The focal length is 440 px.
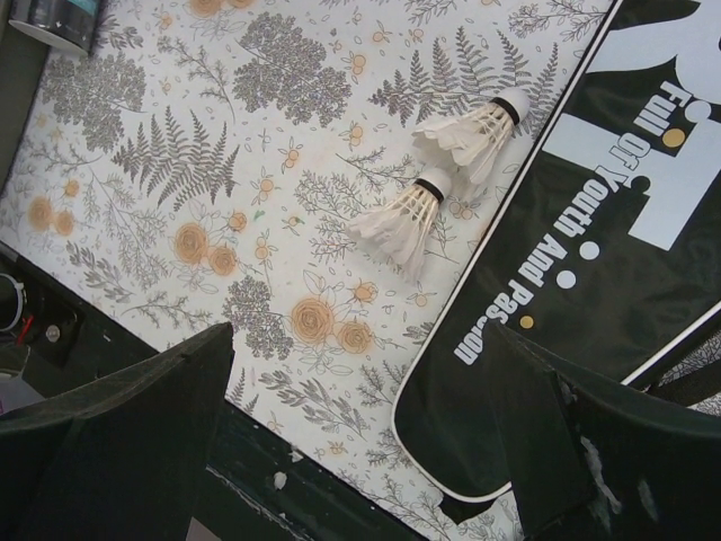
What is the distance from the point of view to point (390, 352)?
36.1cm

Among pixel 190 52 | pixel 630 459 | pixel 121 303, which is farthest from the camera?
pixel 121 303

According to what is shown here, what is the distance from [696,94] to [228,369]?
319 mm

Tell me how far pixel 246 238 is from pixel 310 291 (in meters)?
0.081

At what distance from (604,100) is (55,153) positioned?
542 millimetres

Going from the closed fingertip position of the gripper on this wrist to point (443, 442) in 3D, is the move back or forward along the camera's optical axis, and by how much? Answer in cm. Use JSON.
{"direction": "forward", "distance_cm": 16.6}

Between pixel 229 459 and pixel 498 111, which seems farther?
pixel 229 459

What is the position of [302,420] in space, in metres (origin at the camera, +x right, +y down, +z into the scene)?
(-0.051, 0.127, 0.387)

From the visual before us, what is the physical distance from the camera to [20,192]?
509mm

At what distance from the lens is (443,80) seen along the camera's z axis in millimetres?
346

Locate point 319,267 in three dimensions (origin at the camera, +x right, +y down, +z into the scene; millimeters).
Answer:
(-36, -7, 382)

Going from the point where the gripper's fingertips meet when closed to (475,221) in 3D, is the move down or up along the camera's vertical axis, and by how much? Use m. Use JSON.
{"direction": "up", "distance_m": 0.060}

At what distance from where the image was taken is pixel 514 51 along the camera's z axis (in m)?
0.328

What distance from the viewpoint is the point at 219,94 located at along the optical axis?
417mm

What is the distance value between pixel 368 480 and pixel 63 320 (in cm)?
37.1

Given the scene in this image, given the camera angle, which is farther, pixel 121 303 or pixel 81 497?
pixel 121 303

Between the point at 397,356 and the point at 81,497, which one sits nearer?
the point at 81,497

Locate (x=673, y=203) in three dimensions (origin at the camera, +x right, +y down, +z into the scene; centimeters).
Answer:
(19.8, -4.6, 27.7)

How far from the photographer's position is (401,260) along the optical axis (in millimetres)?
300

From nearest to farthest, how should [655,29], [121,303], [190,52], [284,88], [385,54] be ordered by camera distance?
[655,29]
[385,54]
[284,88]
[190,52]
[121,303]

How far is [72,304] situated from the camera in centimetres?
48.4

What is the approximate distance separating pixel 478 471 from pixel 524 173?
0.211 metres

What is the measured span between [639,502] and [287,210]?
1.166 ft

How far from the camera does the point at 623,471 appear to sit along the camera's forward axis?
0.224ft

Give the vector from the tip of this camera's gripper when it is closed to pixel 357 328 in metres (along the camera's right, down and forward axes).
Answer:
(-0.001, 0.025, 0.221)

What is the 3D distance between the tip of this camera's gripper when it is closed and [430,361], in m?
0.194

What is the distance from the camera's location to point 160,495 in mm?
95
